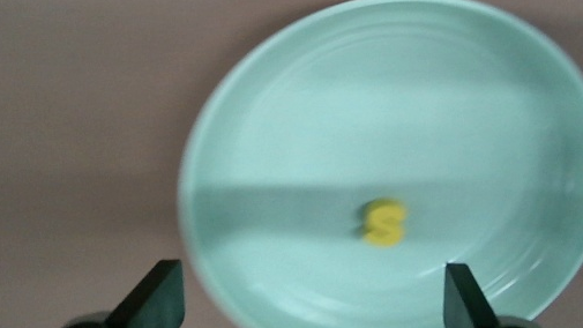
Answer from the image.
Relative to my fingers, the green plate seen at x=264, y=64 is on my left.
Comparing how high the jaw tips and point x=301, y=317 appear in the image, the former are higher.
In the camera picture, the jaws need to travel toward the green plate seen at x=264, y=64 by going up.
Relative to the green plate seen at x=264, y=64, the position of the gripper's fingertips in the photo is lower.
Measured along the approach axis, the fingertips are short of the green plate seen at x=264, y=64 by 0.031 metres.
